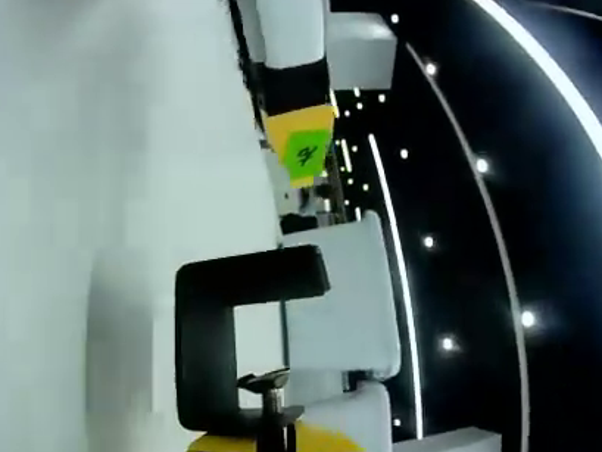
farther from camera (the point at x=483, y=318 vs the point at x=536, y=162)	The point at x=483, y=318.
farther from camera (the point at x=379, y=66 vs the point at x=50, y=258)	The point at x=379, y=66.
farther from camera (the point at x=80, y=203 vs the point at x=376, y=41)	The point at x=376, y=41.
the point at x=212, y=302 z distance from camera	0.1 metres.
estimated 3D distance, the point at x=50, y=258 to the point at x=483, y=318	4.0 metres.
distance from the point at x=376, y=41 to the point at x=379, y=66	0.4 metres.
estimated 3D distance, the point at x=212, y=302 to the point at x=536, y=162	3.2 metres.
